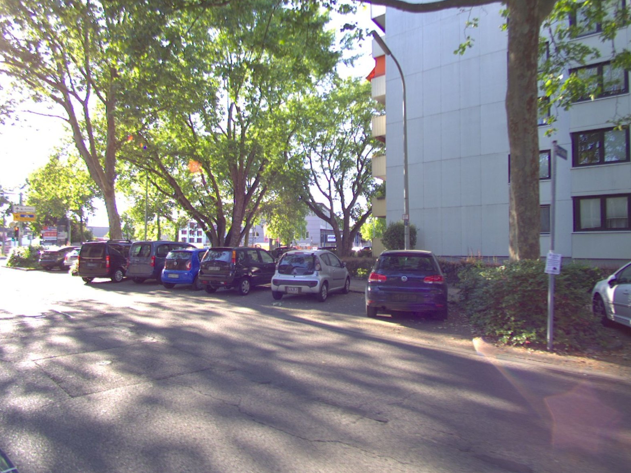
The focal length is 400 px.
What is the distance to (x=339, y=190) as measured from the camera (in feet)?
152

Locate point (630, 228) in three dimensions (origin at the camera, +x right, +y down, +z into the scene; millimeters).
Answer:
(12668, -320, 16902)

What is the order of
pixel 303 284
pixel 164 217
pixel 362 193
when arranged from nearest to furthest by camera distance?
pixel 303 284, pixel 362 193, pixel 164 217

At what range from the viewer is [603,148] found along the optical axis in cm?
2124

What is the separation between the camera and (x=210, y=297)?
12.4 m

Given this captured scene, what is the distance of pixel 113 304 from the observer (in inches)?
412

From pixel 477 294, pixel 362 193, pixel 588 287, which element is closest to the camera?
pixel 588 287

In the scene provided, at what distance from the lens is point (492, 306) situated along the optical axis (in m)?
7.72

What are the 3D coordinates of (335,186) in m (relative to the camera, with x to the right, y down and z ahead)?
(2.37, -5.91, 49.04)

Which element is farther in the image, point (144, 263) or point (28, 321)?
point (144, 263)

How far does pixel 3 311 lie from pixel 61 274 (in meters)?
14.8

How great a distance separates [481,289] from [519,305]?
1.95 metres

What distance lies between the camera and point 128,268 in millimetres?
16145

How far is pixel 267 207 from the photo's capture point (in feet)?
180

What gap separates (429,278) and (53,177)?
90.6ft

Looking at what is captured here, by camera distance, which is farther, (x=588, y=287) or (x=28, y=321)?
(x=28, y=321)

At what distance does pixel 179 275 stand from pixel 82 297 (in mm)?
3147

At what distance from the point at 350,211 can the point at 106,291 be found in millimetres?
35554

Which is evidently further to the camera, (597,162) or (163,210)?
(163,210)

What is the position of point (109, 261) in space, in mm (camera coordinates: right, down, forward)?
(-8793, 1029, 16768)

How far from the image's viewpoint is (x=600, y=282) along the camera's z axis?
8.39m

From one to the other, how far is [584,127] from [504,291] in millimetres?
14348

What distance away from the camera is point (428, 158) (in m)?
24.6
